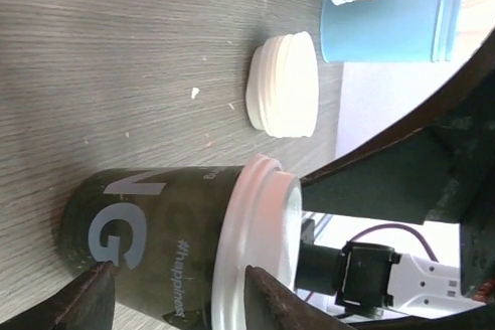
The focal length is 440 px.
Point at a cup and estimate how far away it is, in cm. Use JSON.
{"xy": [186, 223], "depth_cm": 16.7}
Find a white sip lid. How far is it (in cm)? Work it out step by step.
Pixel: (281, 96)
Endpoints: (282, 35), (282, 137)
Apparent size = 137 − 35 = 102 px
Actual size ≈ 8.7 cm
Distance = focal length × actual size ÷ apparent size = 440 × 8.7 ÷ 102 = 37.5 cm
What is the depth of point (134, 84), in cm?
25.1
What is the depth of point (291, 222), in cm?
17.6
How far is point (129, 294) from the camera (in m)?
0.188
